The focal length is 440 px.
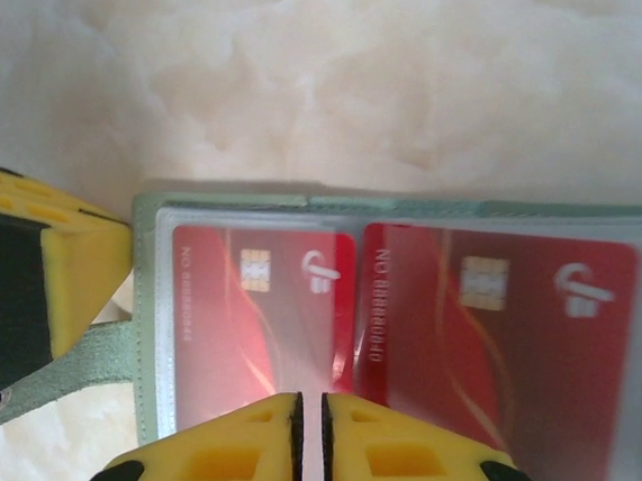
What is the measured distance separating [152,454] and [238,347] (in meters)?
0.05

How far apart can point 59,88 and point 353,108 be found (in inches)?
4.02

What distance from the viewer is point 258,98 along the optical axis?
0.401 ft

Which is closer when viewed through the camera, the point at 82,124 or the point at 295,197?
the point at 295,197

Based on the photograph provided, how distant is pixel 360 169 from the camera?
0.377 feet

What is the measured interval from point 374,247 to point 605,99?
5.9 centimetres

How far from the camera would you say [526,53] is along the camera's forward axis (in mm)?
100

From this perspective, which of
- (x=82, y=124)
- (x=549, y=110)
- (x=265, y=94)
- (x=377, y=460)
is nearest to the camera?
(x=377, y=460)

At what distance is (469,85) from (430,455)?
0.264 ft

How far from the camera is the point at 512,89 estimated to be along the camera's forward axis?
0.334ft

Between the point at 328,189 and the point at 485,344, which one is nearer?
the point at 485,344

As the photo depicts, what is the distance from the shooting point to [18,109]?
0.498 feet

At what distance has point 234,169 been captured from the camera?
127 mm

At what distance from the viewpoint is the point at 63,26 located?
142 mm

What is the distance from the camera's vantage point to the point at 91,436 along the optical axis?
0.510 feet

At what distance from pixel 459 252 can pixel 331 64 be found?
0.06 m

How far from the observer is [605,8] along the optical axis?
9.5 cm

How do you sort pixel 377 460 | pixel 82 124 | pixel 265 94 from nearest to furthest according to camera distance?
pixel 377 460 < pixel 265 94 < pixel 82 124

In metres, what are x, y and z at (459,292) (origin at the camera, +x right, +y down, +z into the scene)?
(0.027, 0.010, 0.086)

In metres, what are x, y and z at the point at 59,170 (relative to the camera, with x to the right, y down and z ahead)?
(-0.090, -0.024, 0.148)

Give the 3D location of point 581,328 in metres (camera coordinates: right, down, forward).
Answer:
(0.048, 0.016, 0.081)

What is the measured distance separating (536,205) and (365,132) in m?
0.04

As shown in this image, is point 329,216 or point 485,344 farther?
point 329,216
